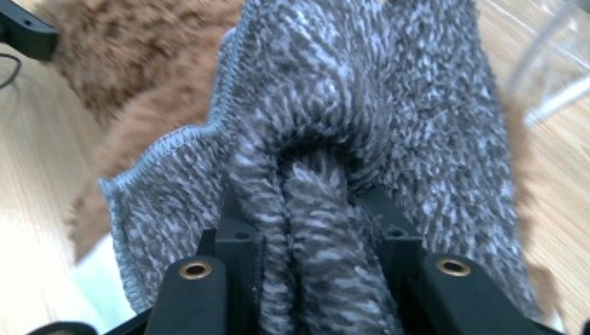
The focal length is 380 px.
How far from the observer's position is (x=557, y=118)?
32.9cm

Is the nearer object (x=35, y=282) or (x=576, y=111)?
(x=35, y=282)

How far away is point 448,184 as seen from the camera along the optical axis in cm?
10.7

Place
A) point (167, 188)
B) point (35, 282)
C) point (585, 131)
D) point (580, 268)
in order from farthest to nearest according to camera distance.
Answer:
point (585, 131)
point (580, 268)
point (35, 282)
point (167, 188)

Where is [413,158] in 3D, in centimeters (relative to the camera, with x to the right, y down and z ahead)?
(3.3, -0.2, 11.0)

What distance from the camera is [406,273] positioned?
79 mm

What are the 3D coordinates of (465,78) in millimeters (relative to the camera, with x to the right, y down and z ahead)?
(51, -26, 117)

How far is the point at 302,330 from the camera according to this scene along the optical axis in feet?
0.262

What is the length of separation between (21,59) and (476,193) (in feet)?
1.133

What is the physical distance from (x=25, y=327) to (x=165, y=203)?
133 mm

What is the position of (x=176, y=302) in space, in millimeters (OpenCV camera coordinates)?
(-20, 23, 61)

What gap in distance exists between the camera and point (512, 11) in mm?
425

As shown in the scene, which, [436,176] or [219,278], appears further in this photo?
[436,176]

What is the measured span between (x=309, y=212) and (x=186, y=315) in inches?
1.38

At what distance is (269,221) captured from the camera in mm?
84

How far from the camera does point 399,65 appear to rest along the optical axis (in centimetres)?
11.6

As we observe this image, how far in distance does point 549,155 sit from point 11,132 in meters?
0.398

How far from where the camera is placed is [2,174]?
0.232m

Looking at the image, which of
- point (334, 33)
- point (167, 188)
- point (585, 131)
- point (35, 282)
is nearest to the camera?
point (334, 33)

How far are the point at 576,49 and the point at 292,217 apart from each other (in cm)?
43.2

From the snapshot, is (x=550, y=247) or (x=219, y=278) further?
(x=550, y=247)

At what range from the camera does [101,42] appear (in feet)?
0.645

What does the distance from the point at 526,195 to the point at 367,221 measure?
239 millimetres
